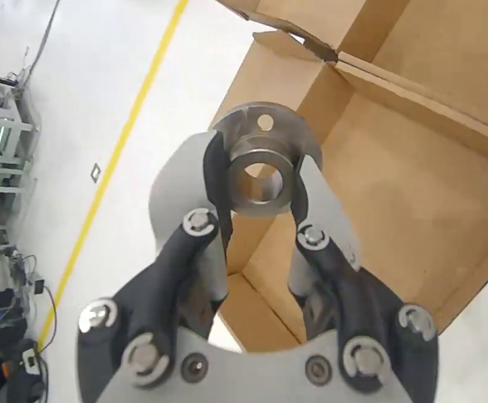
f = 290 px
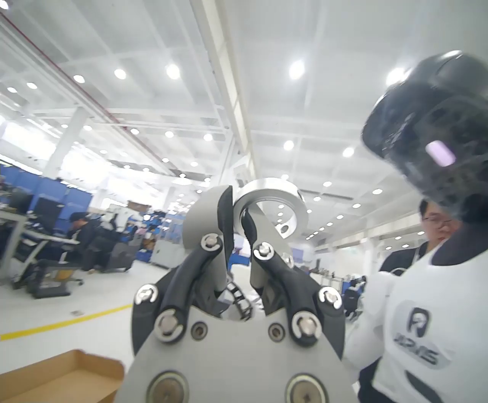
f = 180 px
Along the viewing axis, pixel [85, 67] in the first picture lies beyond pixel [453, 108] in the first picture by 2.31 metres.
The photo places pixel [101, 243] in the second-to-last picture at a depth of 2.23 metres.
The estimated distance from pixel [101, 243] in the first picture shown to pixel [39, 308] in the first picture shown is 1.42 metres.
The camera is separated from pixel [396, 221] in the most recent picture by 6.56 metres.
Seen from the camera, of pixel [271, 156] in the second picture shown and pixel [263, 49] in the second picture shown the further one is pixel [271, 156] in the second picture shown.
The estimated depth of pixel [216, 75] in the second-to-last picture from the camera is 1.48 metres.
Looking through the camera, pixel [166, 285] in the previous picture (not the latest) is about 0.08 metres away.
